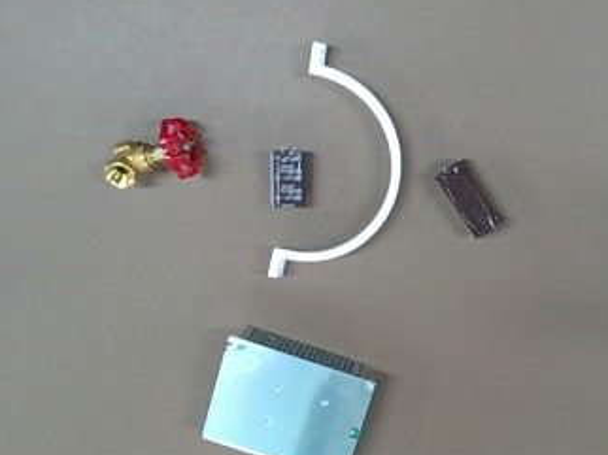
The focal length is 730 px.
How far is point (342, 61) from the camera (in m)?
0.607
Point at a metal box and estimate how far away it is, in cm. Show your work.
Pixel: (289, 399)
Endpoints: (218, 379), (362, 426)
Size in the image = sqrt((362 - 218)^2 + (426 - 379)^2) = 151 px
True size: about 12.9 cm
Depth = focal length * true size / size in the image = 730 * 12.9 / 151 = 62.4 cm
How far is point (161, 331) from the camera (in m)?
0.659
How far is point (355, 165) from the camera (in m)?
0.623
